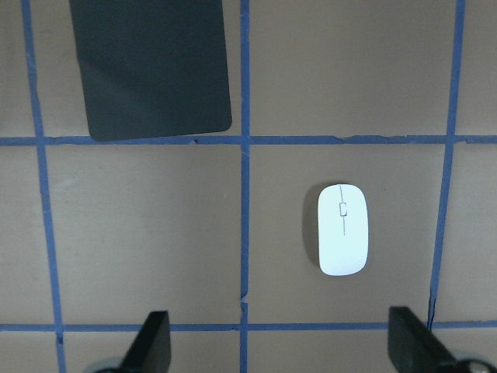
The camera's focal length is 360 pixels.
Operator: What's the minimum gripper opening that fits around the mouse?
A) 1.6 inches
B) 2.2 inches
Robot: B
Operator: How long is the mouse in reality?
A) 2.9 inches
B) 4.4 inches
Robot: B
